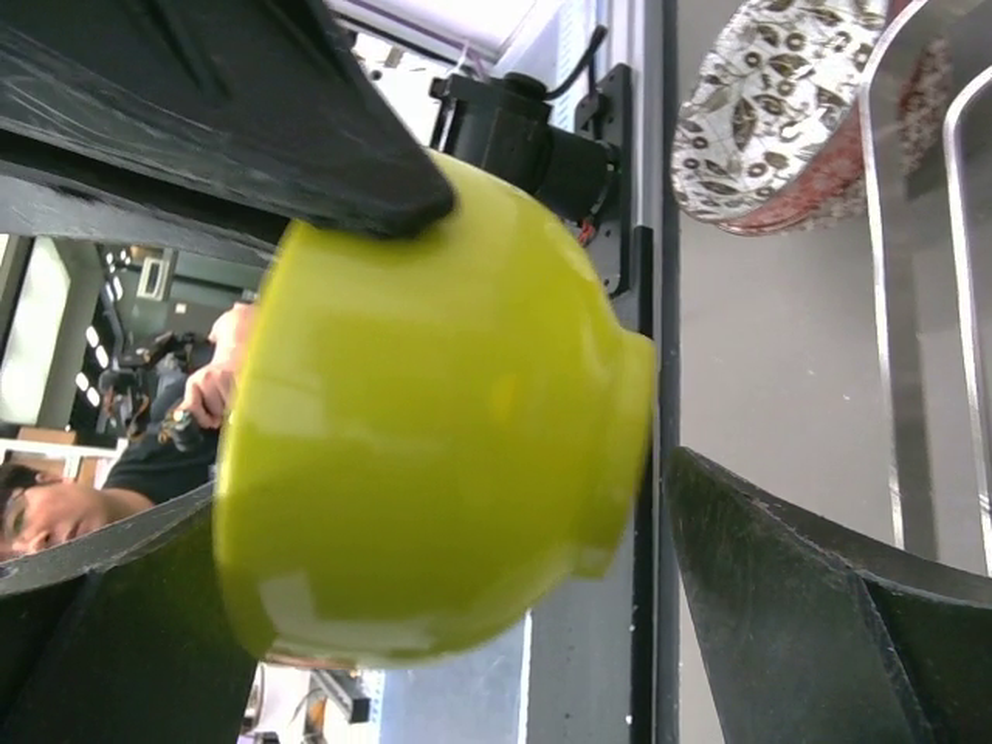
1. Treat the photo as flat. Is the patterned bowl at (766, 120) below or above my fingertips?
Above
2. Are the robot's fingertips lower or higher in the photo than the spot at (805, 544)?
Higher
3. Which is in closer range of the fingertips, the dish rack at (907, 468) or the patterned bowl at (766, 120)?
The dish rack
